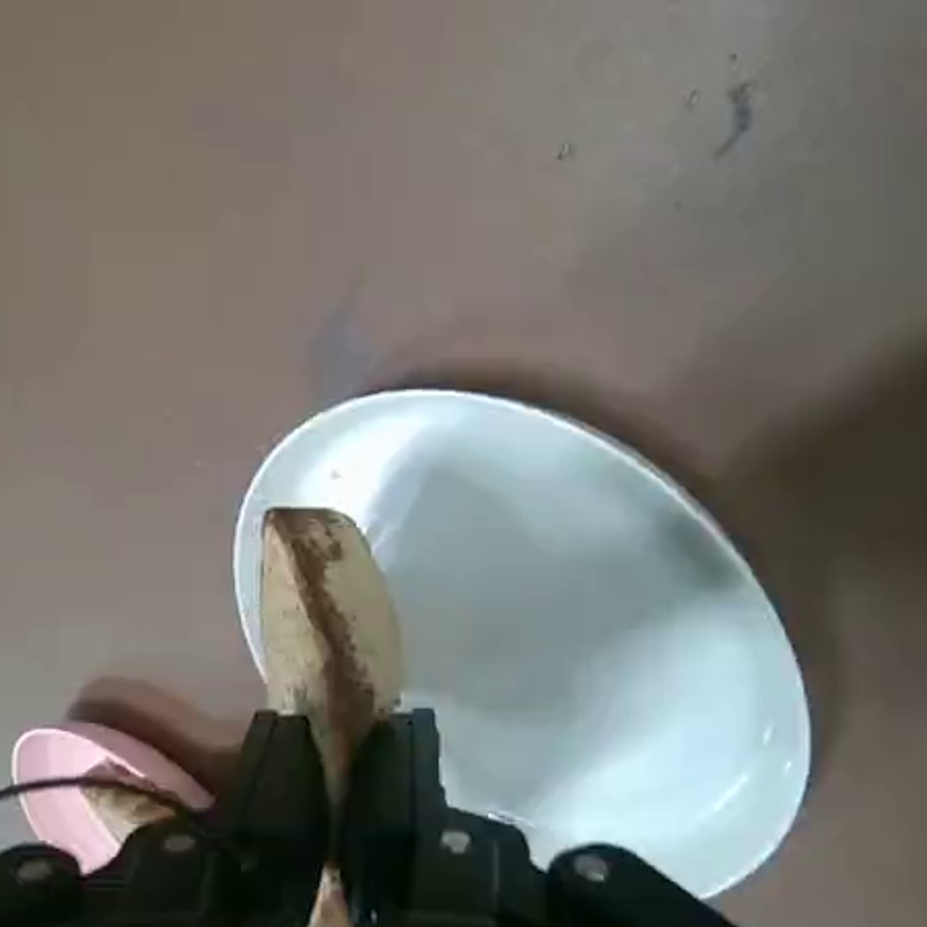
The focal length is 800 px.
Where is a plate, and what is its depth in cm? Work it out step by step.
Position in the image: (598, 649)
Opposite edges: (281, 443), (797, 806)
Size in pixels = √((797 - 281)² + (806 - 443)²) = 631 px
True size ≈ 17.7 cm
Depth = focal length · true size / size in pixels = 800 · 17.7 / 631 = 22.4 cm
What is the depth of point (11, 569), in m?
0.42
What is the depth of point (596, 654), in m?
0.23
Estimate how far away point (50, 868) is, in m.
0.10
